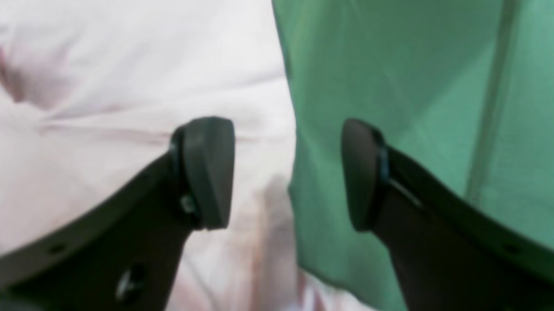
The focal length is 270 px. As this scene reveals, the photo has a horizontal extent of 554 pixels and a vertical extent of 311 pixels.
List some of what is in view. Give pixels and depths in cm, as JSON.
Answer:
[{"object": "table cloth", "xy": [436, 55], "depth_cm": 17.8}]

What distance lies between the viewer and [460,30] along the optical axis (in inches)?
7.13

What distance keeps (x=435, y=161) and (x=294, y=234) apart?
0.10m

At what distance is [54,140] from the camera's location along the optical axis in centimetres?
17.0

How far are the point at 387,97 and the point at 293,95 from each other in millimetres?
63

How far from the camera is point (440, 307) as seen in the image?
0.204 ft

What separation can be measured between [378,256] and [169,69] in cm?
17.9

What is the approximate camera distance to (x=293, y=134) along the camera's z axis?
0.17m

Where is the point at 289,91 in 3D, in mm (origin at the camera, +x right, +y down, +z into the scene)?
(9, -43, 176)

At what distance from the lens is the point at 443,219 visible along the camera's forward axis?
0.06m

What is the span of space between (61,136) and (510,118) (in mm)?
292

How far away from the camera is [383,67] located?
17.8 centimetres

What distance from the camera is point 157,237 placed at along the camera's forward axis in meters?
0.08

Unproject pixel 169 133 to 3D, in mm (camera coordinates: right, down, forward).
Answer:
(-68, -14, 171)

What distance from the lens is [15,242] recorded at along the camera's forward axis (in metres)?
0.16
